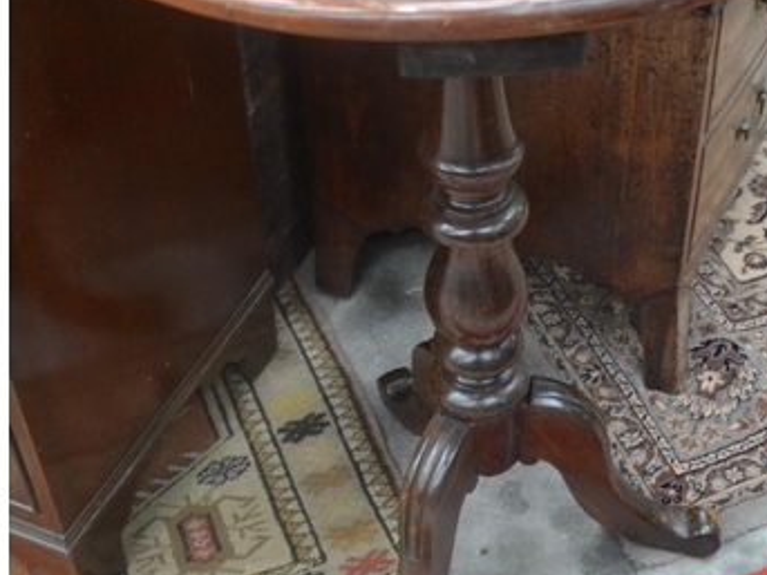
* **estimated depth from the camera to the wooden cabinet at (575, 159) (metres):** 2.0
